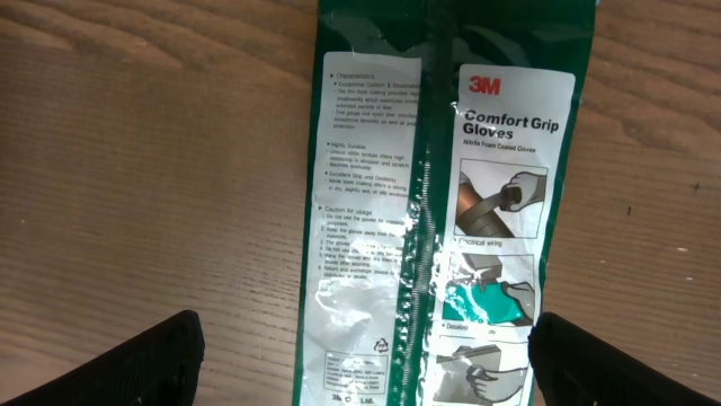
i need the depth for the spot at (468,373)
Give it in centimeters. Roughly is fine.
Approximately 20 centimeters.
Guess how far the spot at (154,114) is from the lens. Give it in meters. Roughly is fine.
Approximately 0.20 meters.
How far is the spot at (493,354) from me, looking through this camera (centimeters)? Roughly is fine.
Approximately 20 centimeters.
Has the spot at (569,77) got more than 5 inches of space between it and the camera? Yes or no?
Yes.
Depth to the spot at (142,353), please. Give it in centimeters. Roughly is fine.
Approximately 7 centimeters.
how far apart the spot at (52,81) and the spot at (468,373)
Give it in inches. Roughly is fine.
Approximately 11 inches.
